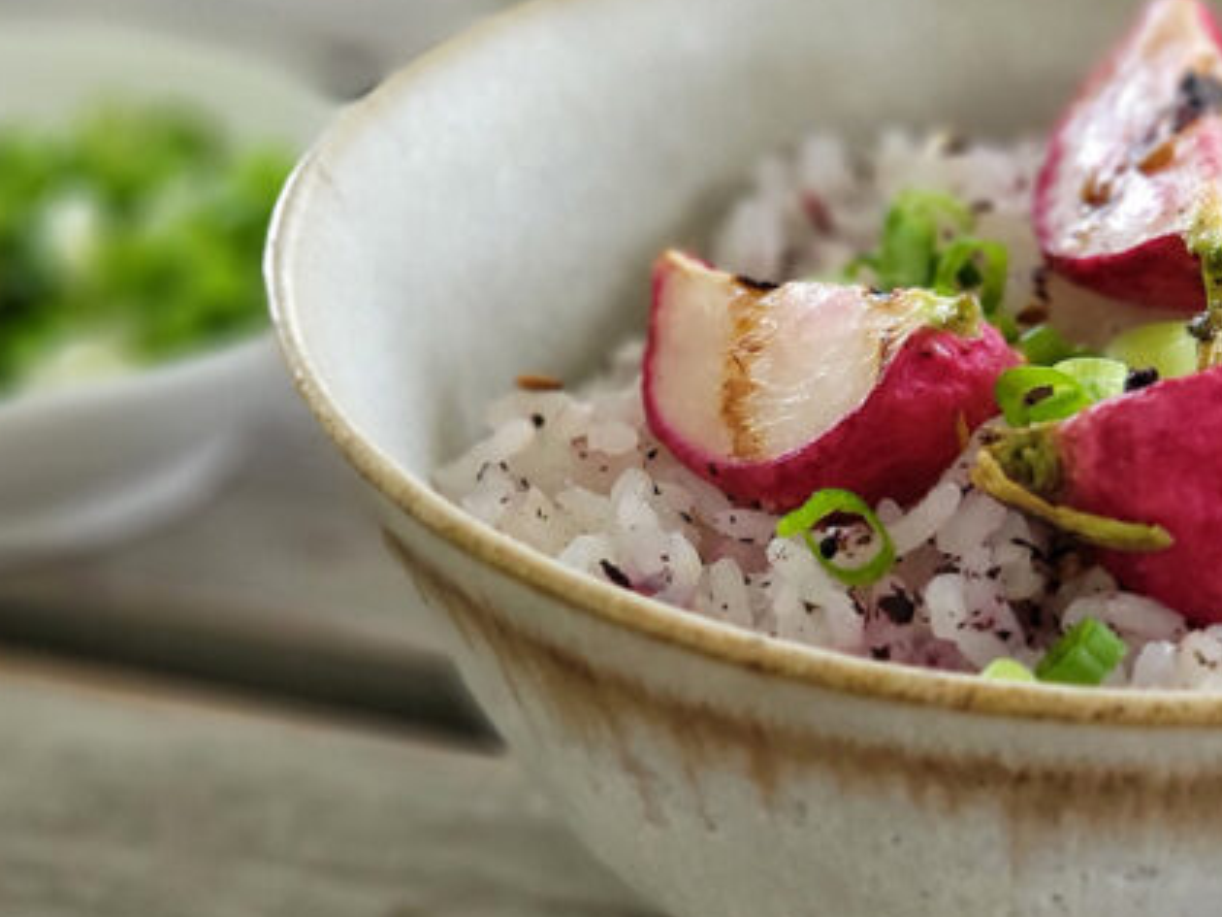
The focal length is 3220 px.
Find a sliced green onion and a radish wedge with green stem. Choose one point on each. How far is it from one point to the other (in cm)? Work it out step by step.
Sliced green onion: at (839, 507), depth ≈ 28.4 cm
Radish wedge with green stem: at (816, 382), depth ≈ 29.3 cm
Gap across the image ≈ 1.2 cm
Depth gap = 29.3 − 28.4 = 0.9 cm
Straight-line distance = √(gap across the image² + depth gap²) = √(1.2² + 0.9²) = 1.5 cm
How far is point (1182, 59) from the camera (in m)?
0.324
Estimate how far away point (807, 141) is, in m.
0.361
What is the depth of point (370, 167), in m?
0.315
